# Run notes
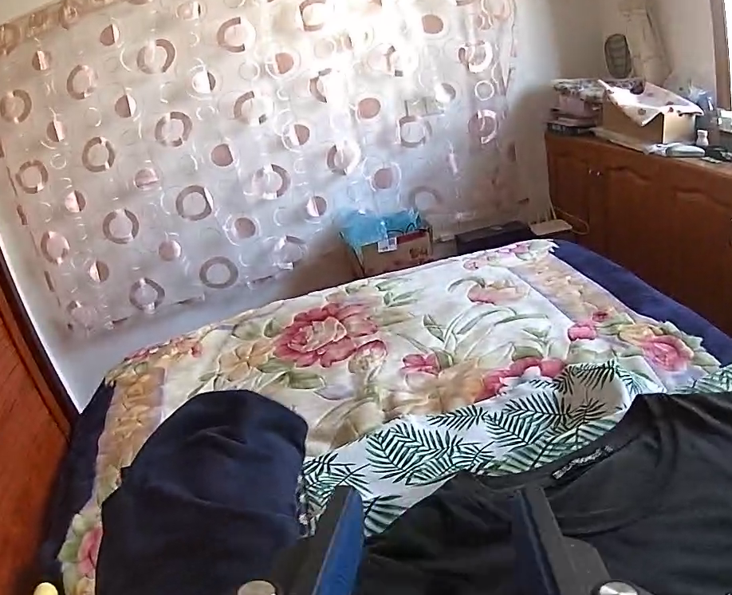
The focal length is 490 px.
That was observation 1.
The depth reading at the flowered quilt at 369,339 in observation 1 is 1.10 m.
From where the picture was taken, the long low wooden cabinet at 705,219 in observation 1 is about 1.32 m away.
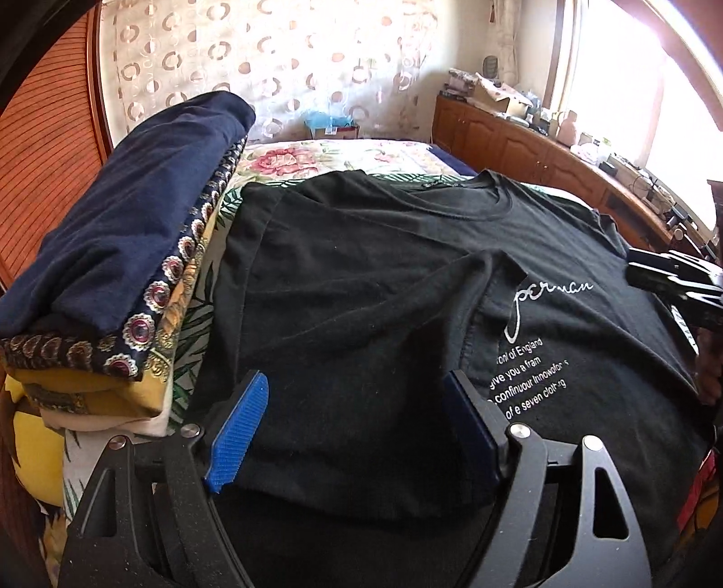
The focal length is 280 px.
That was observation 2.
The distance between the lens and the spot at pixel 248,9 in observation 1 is 1.60 m.
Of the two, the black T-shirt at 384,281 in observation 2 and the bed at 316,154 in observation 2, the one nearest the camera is the black T-shirt.
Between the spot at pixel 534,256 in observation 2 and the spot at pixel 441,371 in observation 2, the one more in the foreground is the spot at pixel 441,371 in observation 2.
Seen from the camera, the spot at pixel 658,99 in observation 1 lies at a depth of 1.54 m.
